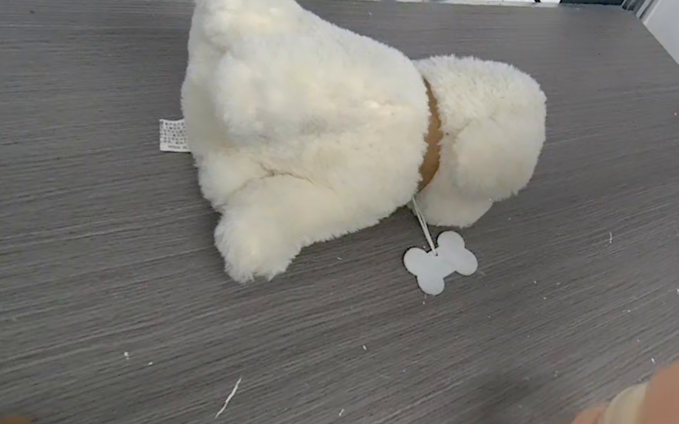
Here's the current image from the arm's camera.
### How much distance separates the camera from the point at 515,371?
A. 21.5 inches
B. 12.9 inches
B

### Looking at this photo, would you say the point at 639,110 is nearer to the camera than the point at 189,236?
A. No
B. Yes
A

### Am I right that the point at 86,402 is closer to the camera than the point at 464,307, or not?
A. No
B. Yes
B

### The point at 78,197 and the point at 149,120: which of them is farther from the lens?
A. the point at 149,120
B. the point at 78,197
A

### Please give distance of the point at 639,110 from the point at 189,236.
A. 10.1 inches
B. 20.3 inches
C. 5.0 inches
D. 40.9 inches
B

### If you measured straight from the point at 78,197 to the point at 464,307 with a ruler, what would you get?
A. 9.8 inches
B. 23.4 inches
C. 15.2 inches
A

